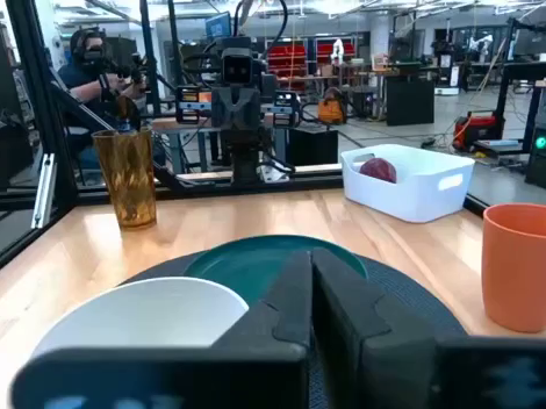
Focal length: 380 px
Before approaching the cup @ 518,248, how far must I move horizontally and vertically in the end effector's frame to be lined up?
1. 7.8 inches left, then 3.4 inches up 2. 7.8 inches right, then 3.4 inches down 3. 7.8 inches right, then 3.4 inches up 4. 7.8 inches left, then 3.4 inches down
2.
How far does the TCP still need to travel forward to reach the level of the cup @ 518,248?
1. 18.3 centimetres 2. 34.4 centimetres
1.
